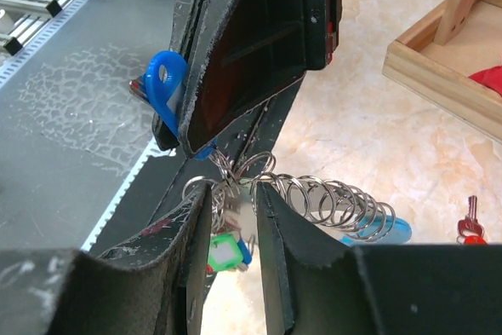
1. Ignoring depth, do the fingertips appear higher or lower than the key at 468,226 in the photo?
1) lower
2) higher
2)
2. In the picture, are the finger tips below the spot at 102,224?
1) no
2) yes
1)
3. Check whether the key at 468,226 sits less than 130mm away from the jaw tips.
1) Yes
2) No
2)
